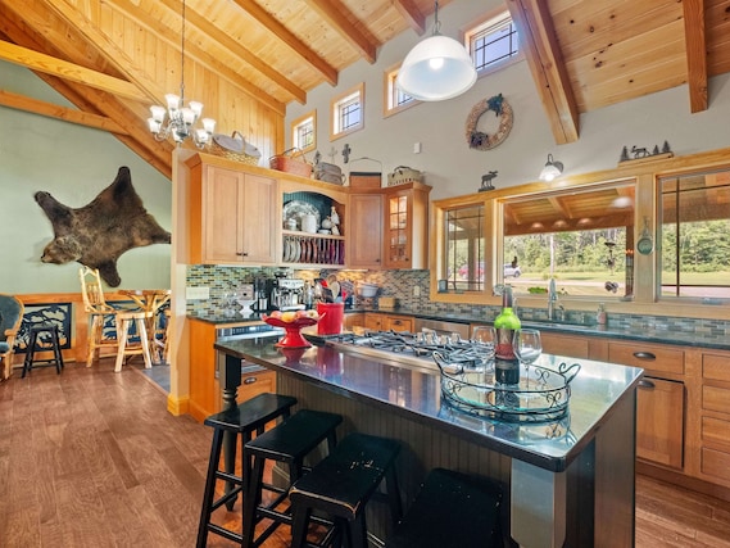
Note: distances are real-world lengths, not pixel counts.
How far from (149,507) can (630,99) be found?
431cm

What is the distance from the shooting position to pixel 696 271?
2745 mm

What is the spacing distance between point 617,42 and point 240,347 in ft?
10.8

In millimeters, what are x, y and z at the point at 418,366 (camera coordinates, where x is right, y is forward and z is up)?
(217, 1499, -371)

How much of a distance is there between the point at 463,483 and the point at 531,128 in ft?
10.5

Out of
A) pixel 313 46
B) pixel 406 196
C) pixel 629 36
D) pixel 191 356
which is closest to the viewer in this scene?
pixel 629 36

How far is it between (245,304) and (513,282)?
2.71 meters

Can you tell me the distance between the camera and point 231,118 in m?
5.44

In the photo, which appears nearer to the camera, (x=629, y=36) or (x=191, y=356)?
(x=629, y=36)

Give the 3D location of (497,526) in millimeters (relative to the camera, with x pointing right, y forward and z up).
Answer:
(386, 1084, -736)

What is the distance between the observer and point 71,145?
5.98 m

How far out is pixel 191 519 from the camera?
200 cm

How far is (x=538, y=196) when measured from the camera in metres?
3.50

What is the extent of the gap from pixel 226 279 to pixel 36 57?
3.61m

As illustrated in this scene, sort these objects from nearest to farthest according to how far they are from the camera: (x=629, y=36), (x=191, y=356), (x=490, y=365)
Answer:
(x=490, y=365) → (x=629, y=36) → (x=191, y=356)

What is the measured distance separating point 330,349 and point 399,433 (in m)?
0.51

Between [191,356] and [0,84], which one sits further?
[0,84]

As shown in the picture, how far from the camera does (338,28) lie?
4289 millimetres

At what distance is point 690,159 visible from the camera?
2.67m

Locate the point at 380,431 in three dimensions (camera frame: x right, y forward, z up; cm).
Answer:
(7, 174, -73)

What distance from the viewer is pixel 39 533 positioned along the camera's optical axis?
190 centimetres

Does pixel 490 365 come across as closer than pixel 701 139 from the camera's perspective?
Yes

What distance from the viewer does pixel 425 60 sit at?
183cm
